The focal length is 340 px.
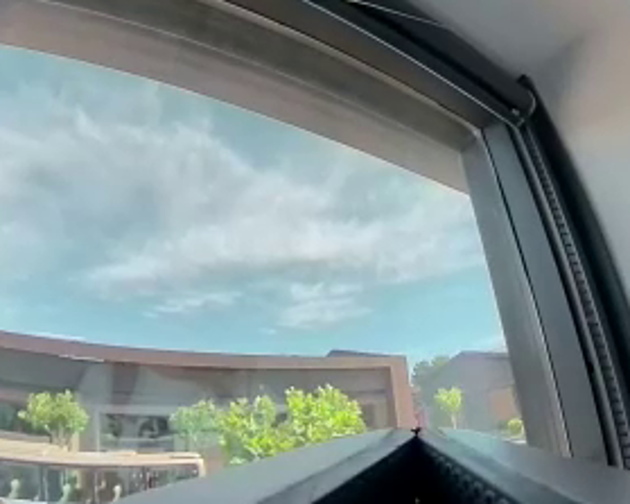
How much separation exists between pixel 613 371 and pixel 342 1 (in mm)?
564

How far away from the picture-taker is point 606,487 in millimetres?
47

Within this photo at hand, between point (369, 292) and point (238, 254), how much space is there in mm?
184

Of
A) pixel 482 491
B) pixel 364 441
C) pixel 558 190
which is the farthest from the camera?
pixel 558 190

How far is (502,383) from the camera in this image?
0.49m

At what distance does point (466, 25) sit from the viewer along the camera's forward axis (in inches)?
17.46

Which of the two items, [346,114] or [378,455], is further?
[346,114]

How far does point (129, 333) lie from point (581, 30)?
79.8cm

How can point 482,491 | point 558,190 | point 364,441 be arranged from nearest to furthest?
point 482,491 < point 364,441 < point 558,190

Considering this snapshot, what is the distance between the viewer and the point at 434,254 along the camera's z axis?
20.68 inches

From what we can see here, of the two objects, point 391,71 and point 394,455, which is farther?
point 391,71

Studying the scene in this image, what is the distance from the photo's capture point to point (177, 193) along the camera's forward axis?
1.430 ft

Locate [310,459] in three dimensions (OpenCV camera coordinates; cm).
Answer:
(-0.4, 5.5, 8.4)

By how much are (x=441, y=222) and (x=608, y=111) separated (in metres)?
0.34

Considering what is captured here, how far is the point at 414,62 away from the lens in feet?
1.35

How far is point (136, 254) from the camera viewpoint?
411 mm

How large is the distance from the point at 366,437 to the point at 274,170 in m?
0.43

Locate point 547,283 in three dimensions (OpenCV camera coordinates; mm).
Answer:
(316, 44, 393)

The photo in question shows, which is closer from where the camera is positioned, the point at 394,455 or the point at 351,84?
the point at 394,455

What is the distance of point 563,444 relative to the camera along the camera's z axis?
329 mm

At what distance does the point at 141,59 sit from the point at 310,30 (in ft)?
0.76

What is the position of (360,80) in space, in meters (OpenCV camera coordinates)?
(0.062, -0.278, 0.519)

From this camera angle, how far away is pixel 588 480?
51 mm
